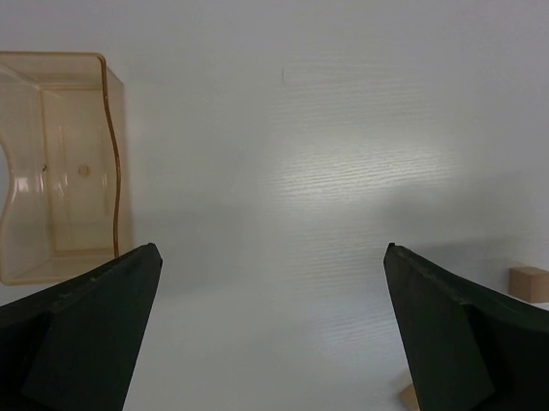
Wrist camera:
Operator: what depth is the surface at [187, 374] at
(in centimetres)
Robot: It's 35.2 cm away.
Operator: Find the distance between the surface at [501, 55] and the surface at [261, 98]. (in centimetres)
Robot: Straight line: 24.5 cm.
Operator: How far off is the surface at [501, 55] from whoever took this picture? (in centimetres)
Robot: Around 36.7 cm.
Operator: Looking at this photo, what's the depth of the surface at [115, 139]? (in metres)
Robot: The depth is 0.312 m.
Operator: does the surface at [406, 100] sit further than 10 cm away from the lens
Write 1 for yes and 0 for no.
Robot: 1
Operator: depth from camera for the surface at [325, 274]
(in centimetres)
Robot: Close to 36.2 cm.
